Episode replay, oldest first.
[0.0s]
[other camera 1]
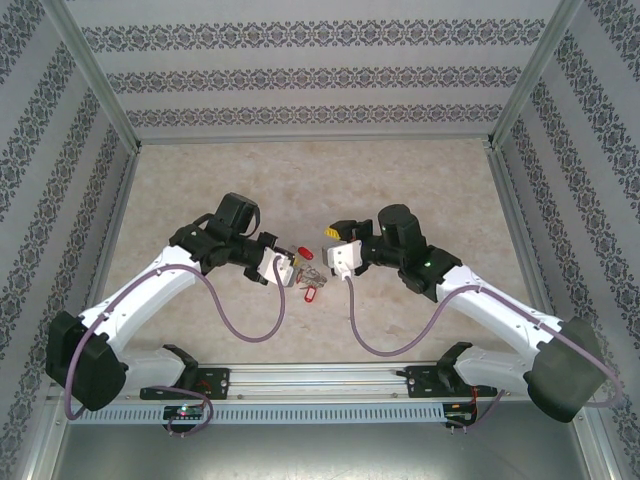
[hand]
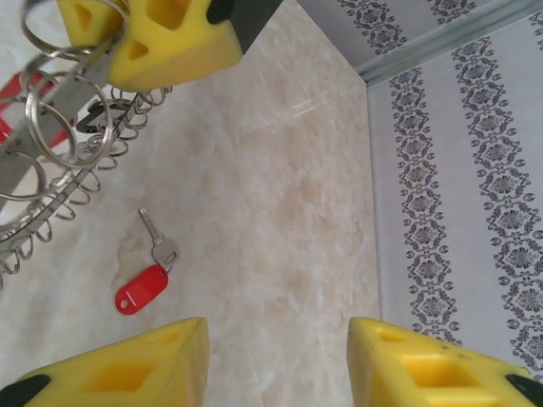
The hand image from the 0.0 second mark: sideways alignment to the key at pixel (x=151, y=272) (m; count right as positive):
-0.099
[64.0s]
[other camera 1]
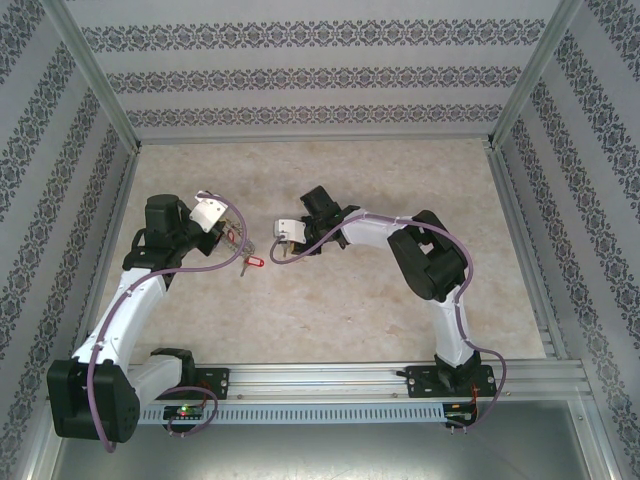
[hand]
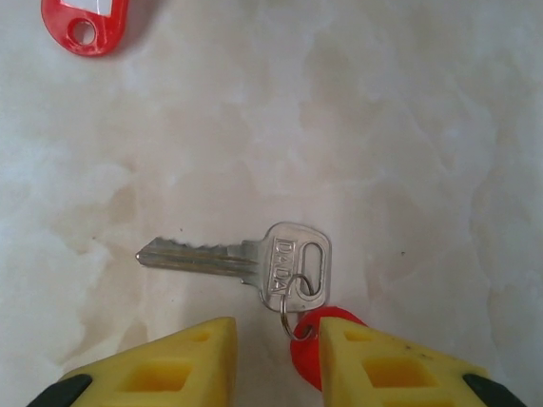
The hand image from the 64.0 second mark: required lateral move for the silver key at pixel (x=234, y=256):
left
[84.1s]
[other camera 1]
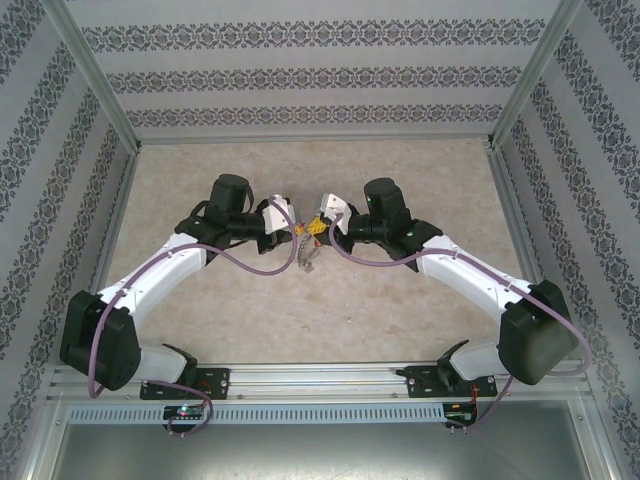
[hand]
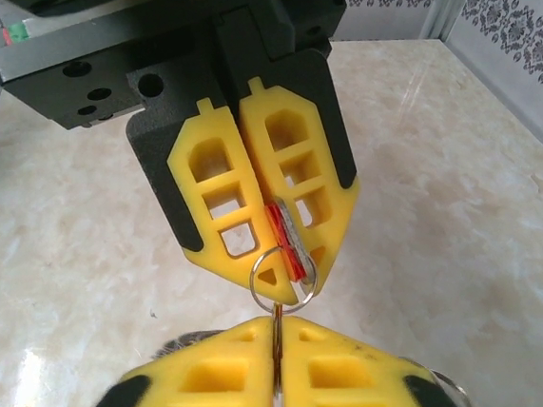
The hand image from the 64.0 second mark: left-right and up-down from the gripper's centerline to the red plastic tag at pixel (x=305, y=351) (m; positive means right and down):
[0.007, 0.012]
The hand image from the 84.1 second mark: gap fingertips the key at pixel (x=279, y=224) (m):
0.028
